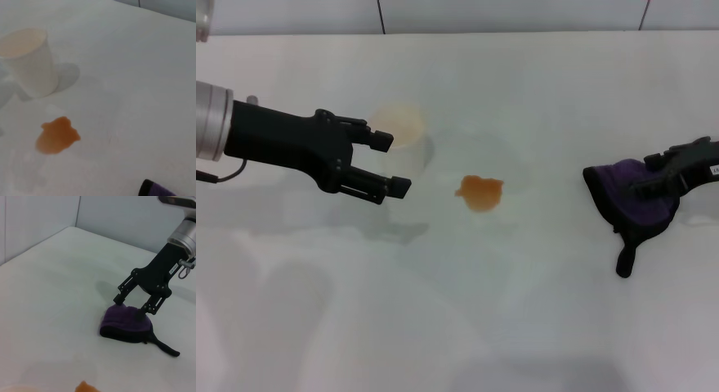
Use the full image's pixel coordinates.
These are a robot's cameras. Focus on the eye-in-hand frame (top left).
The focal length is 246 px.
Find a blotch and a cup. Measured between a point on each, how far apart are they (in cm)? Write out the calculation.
Blotch: pixel (56, 135), depth ≈ 31.4 cm
Cup: pixel (27, 61), depth ≈ 31.3 cm
Offset in the image plane ≈ 10.1 cm
Depth offset = 31.4 - 31.3 = 0.1 cm
Total distance = √(offset in the image plane² + depth offset²) = √(10.1² + 0.1²) = 10.1 cm
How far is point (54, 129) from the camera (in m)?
0.323
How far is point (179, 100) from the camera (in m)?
0.318
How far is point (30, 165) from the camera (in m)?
0.290
